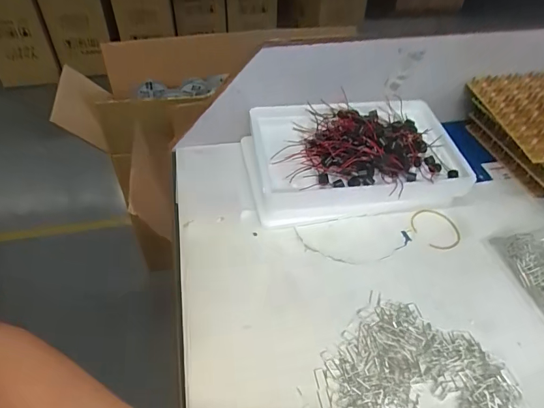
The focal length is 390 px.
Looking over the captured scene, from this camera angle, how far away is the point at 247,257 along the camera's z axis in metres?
0.400

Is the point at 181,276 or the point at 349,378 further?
the point at 181,276

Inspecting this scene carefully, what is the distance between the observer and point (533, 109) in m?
0.487

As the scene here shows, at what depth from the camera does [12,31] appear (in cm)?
160.4

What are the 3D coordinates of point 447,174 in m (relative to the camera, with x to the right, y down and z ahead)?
(0.200, -0.033, 0.446)

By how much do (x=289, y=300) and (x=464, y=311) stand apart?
0.164 metres

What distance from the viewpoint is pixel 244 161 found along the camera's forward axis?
0.549 m

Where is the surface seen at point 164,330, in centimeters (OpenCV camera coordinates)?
(-29.9, 35.2, 109.1)

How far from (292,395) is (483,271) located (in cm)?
23.3

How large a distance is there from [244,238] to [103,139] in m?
0.658

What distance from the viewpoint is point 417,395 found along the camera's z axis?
1.025 feet

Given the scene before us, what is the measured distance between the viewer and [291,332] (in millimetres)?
347

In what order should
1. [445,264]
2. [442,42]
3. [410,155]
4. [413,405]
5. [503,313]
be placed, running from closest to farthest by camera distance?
[413,405], [503,313], [445,264], [410,155], [442,42]

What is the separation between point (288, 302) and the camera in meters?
0.370

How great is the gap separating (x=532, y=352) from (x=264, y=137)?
1.226 ft

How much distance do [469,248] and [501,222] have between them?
5.9 centimetres

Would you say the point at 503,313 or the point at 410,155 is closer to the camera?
the point at 503,313

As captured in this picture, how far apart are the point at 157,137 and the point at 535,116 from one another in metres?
0.641

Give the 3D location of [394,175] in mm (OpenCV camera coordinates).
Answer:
(139, -32, 441)

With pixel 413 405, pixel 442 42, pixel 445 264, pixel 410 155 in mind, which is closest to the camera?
pixel 413 405

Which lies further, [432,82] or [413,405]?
[432,82]

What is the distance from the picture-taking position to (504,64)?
553 millimetres

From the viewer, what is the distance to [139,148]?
2.807ft
